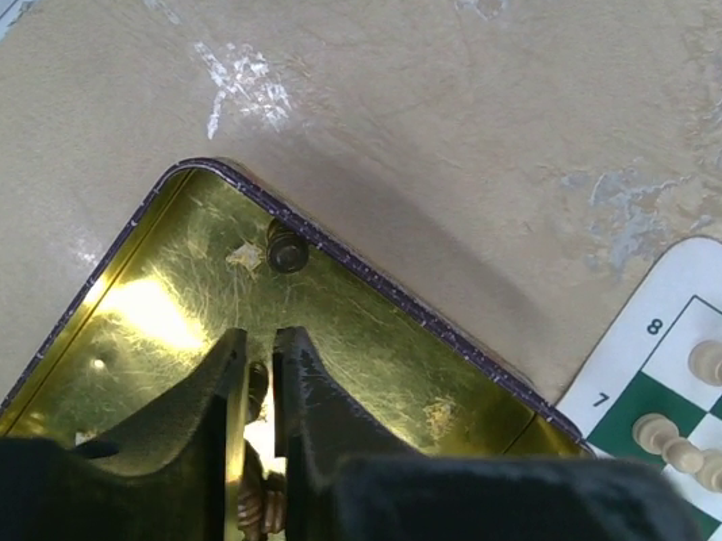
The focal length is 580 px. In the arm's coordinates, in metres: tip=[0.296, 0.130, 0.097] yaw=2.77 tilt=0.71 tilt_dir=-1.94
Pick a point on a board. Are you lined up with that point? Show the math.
Board: pixel (703, 298)
Where the gripper would land if lowered vertically: (279, 281)
Offset right in the image ≈ 0.171 m
Offset up in the image ≈ -0.006 m
Image right, in the arm's axes = (cos(yaw), sin(yaw)) = (cos(2.77), sin(2.77)) = (-0.932, 0.363)
Image up, in the arm's axes = (-sin(yaw), cos(yaw)) = (-0.363, -0.932)
Move = offset right · image right + offset up · image up = 0.171 · (-0.932, 0.363) + (-0.006) · (-0.363, -0.932) = (-0.157, 0.068) m
New position = tip + move = (0.296, 0.130) + (-0.157, 0.068) = (0.139, 0.198) m
Length of the move = √((-0.157)² + 0.068²) = 0.171 m
Lined up (within 0.02 m)? 0.171 ≥ 0.02, so no
